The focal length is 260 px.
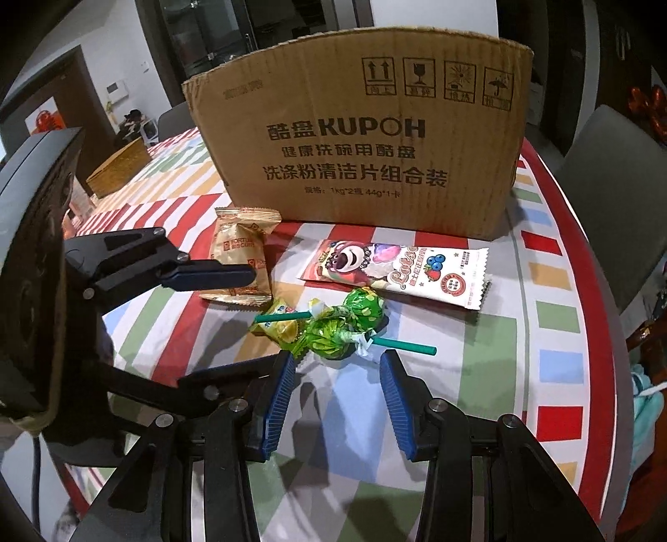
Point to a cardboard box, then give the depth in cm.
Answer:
[367,146], 14.2 cm

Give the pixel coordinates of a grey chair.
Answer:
[617, 186]

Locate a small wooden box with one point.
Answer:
(118, 166)

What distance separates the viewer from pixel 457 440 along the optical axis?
60mm

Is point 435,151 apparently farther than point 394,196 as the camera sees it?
No

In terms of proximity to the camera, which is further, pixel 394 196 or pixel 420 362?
pixel 394 196

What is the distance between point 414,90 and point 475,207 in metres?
0.090

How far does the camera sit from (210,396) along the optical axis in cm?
9.4

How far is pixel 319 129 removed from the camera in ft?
0.456

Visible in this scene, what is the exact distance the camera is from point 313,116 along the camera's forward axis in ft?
0.434

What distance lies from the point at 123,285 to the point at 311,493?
14.6 cm

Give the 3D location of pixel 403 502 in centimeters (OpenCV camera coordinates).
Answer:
(3.4, 11.0, 9.3)

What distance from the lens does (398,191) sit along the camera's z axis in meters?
0.166

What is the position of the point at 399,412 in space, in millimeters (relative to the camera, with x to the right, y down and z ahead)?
(23, 46, 85)

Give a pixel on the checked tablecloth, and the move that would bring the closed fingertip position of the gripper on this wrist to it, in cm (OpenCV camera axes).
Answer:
(480, 353), offset (8.3, 0.3, 0.3)

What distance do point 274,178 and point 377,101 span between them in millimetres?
101

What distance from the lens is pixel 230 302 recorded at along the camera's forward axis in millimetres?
176

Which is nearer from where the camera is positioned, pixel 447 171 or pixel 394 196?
pixel 447 171

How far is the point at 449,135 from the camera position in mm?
118

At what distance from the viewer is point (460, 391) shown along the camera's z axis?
4.84 inches

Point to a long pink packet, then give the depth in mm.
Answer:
(396, 267), 150 mm

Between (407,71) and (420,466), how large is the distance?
20.3 centimetres
